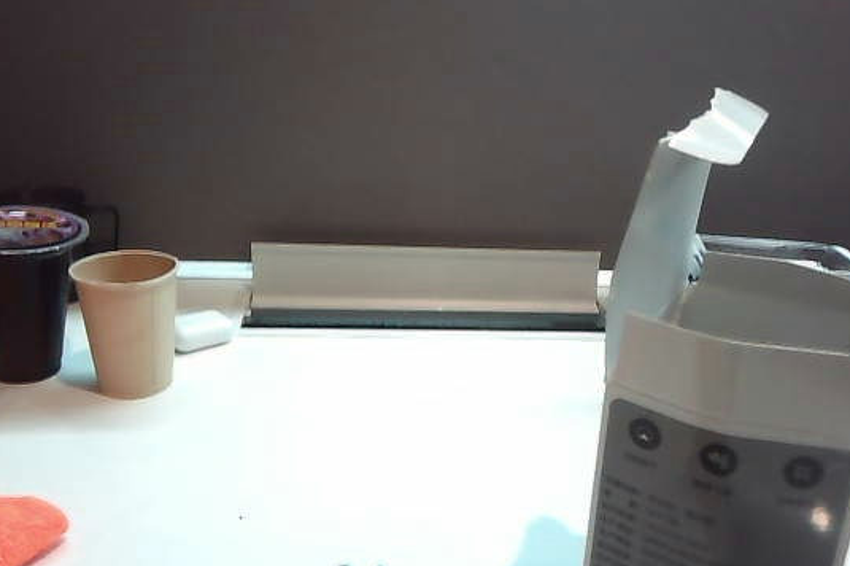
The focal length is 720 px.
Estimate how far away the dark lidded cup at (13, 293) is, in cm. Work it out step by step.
Physical span ~ 13.5 cm
Opposite edges: (13, 205), (13, 383)
Span in the image = 383 - 205 = 178 px
Depth = focal length * physical span / span in the image = 720 * 13.5 / 178 = 54.6 cm
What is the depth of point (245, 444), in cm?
48.9
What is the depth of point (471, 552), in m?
0.40
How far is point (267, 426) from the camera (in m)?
0.51
